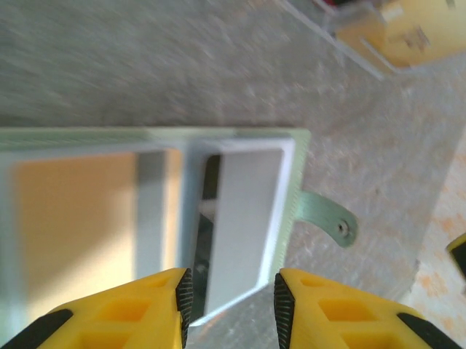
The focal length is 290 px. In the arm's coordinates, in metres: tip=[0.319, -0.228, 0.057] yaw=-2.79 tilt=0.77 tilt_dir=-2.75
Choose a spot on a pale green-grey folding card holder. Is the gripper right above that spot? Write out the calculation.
Pale green-grey folding card holder: pixel (259, 203)
Where the gripper would land: (171, 234)
Gap right in the image ≈ 0.054 m
Gap up in the image ≈ -0.007 m, ignoring height (the point only appears above the landing spot because of the viewpoint)
Image right, in the arm's axes = (cos(yaw), sin(yaw)) = (cos(-2.79), sin(-2.79)) = (-0.939, -0.344)
Image up, in the arm's axes = (-sin(yaw), cos(yaw)) = (0.344, -0.939)
Move = gap right * image right + gap up * image up = 0.054 * (-0.939, -0.344) + (-0.007) * (0.344, -0.939) = (-0.053, -0.012) m
Goal = tip + move = (0.319, -0.228) + (-0.053, -0.012) = (0.266, -0.240) m
Distance to move = sqrt((-0.053)^2 + (-0.012)^2) = 0.054 m
Lined up (within 0.02 m)? 0.054 >= 0.02, so no
